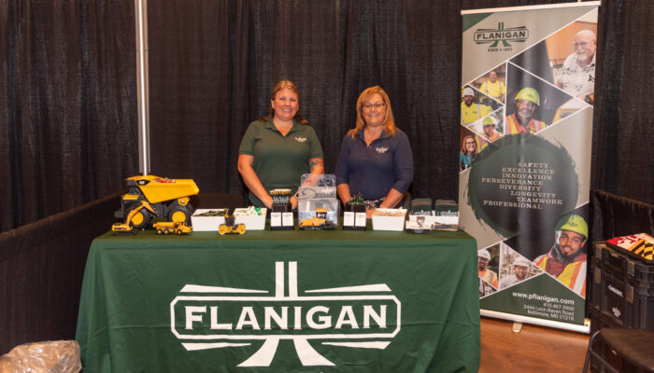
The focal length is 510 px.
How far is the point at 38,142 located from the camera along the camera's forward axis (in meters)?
3.92

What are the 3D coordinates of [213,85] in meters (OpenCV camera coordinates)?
(-0.86, -0.77, 3.82)

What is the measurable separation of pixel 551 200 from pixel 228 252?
80.9 inches

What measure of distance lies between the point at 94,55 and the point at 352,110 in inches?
78.8

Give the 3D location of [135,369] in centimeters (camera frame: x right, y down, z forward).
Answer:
(-83, 79, 217)

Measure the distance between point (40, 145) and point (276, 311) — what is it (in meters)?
2.77

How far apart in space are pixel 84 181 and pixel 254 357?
250 cm

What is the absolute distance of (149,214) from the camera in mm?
2312

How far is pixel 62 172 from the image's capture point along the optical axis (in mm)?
3939

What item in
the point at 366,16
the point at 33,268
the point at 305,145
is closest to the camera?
the point at 33,268

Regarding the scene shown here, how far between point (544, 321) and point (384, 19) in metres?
2.35

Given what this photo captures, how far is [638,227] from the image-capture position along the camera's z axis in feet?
9.00

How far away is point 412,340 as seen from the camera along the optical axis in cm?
222

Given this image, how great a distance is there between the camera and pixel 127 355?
216cm

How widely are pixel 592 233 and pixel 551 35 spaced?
133 centimetres

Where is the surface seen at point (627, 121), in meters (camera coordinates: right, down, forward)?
(1.97, -0.43, 3.31)

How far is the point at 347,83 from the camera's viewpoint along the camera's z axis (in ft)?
12.3

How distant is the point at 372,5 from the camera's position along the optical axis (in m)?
3.72

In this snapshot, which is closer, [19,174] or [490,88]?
[490,88]

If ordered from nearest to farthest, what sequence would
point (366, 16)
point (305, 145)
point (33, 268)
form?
point (33, 268)
point (305, 145)
point (366, 16)

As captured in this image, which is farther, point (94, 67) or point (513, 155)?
point (94, 67)

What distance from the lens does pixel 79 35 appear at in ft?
12.6

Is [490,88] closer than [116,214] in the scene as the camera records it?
No
